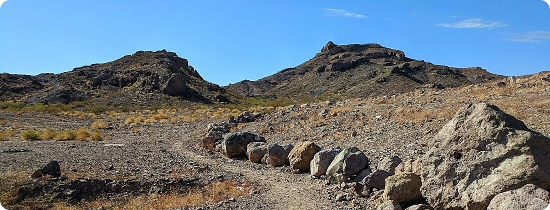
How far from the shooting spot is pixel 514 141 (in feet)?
17.1

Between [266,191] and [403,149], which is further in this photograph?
[403,149]

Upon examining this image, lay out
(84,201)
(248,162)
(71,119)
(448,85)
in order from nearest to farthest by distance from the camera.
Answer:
1. (84,201)
2. (248,162)
3. (71,119)
4. (448,85)

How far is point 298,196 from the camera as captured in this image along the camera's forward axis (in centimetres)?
809

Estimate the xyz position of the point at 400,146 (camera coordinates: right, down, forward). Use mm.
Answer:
(3983, 1328, 11008)

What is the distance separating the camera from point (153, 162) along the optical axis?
12.7 metres

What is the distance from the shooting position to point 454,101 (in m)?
17.4

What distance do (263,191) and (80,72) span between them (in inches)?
3094

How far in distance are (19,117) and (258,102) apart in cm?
4222

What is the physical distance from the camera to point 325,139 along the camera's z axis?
14805mm

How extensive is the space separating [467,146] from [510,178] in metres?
0.78

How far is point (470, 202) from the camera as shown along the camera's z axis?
512cm

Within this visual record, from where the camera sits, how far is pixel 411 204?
6.23 meters

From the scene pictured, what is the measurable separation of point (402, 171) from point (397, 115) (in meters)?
8.41

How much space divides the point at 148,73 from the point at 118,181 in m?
66.2

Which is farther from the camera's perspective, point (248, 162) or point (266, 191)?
point (248, 162)

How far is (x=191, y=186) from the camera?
9797 millimetres

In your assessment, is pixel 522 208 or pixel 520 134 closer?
pixel 522 208

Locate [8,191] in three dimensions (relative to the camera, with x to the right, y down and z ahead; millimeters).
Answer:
(-6285, 2052, 8188)

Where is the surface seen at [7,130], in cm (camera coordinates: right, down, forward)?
(-1631, 157, 2112)

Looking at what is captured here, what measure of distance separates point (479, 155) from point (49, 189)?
959cm

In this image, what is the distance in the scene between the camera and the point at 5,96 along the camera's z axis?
52219 mm

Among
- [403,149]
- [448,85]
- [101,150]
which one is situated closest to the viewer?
[403,149]
